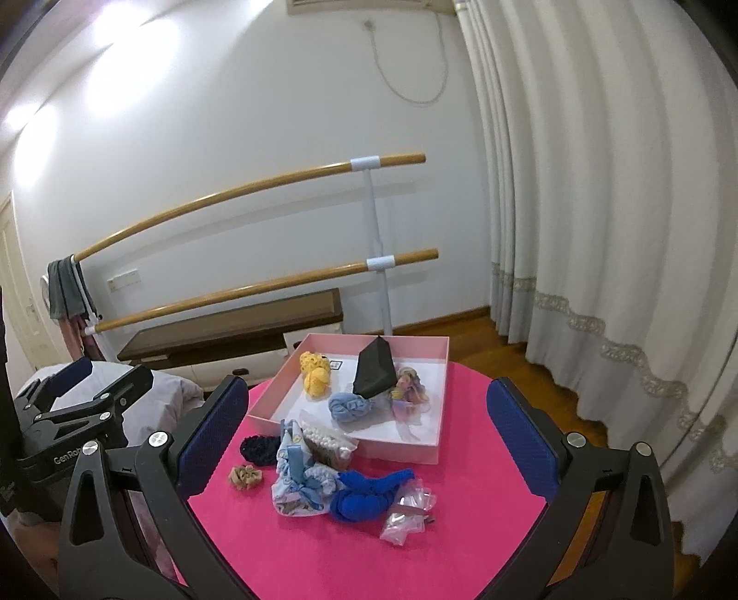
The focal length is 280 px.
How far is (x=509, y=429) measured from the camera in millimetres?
86

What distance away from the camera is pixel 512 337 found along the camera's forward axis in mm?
1496

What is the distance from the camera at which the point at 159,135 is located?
3.646ft

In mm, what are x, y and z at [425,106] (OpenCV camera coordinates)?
(339, -1097, 1330)

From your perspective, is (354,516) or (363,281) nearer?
(354,516)

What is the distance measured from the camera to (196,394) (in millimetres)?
726

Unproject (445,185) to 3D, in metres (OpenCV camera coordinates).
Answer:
(0.475, -0.673, 1.546)

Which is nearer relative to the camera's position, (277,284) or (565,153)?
(565,153)

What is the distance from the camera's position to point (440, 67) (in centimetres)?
122.8

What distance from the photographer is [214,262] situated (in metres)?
1.502

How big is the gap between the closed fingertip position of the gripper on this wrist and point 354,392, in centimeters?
30.5

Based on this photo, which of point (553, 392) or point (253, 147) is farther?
point (253, 147)

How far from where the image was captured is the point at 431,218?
5.312 feet

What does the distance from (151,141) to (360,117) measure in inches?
48.47

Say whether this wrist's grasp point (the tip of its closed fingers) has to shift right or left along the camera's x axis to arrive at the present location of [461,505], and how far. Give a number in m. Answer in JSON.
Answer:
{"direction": "right", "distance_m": 0.111}

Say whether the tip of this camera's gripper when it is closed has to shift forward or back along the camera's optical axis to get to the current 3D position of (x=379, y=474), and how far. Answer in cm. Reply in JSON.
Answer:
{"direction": "forward", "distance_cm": 18.8}

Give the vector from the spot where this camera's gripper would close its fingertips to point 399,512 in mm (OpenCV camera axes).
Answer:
(36, 193, 114)

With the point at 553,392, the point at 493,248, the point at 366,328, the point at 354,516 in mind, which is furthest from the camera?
the point at 366,328

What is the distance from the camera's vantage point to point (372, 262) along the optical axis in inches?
50.86

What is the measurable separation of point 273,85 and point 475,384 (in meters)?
1.619

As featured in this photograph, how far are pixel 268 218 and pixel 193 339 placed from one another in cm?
78.4

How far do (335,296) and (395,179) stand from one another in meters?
0.733

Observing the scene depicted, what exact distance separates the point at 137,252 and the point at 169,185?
1.645 ft

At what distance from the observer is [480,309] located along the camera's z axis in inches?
76.15

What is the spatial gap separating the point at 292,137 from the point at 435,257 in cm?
97.7

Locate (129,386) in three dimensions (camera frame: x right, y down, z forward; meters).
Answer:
(-0.145, 0.053, 0.124)

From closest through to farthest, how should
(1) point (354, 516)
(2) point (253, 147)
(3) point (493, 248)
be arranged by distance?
1. (1) point (354, 516)
2. (2) point (253, 147)
3. (3) point (493, 248)
